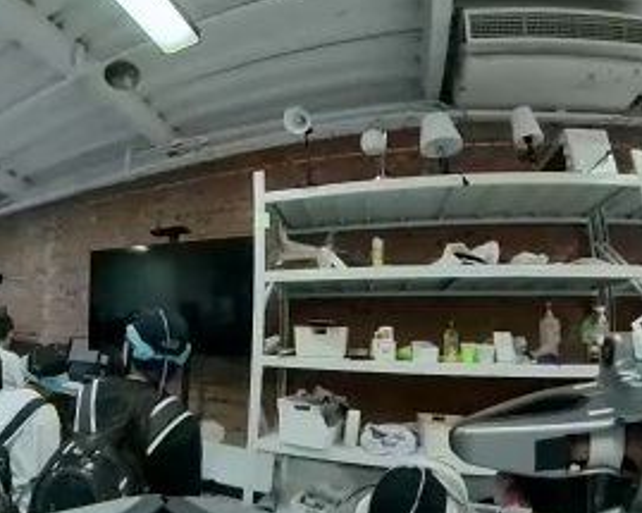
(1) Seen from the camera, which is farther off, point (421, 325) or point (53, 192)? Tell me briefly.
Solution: Point (53, 192) is farther.
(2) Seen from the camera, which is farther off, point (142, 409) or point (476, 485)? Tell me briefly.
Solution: Point (476, 485) is farther.
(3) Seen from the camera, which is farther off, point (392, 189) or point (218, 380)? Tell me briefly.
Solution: Point (218, 380) is farther.
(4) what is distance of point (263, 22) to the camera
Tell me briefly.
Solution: Somewhere near 2.06 m.
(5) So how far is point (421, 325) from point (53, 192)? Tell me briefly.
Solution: It's about 3.38 m.
